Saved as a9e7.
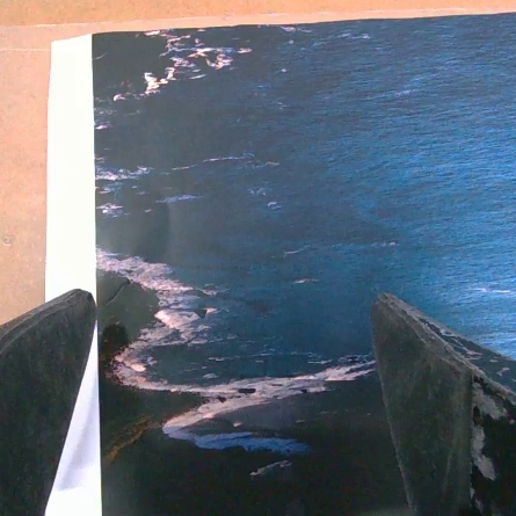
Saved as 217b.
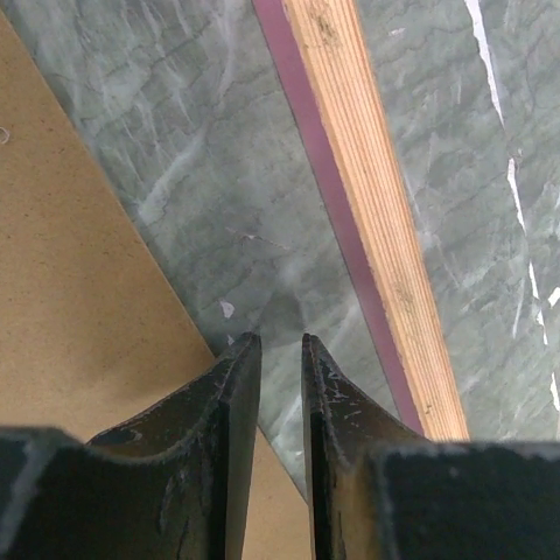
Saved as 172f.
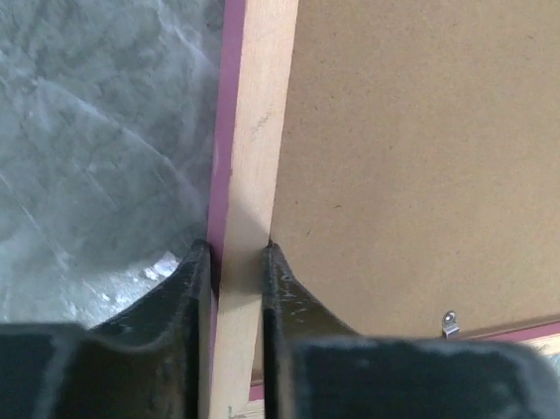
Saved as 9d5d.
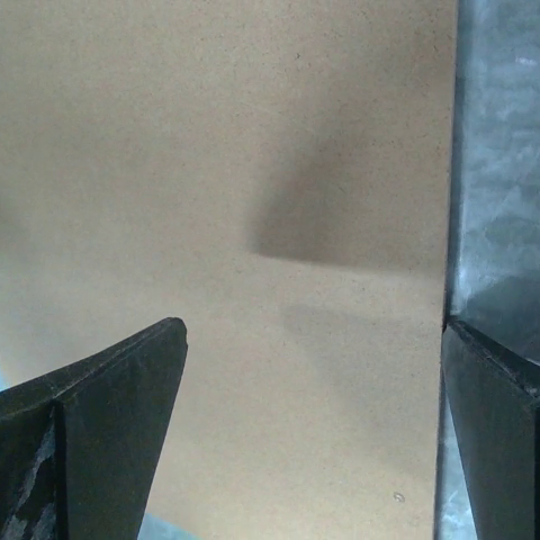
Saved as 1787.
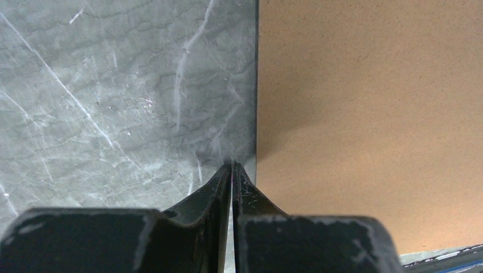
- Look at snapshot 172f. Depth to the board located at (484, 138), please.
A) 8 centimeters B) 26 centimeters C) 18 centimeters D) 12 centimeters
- C
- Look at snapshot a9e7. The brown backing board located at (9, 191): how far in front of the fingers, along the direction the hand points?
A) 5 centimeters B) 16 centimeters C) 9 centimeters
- A
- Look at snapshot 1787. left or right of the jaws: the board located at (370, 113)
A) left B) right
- B
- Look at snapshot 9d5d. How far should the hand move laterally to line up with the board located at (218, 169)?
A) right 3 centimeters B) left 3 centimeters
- B
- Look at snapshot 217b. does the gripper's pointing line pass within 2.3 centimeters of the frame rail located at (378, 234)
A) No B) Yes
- A
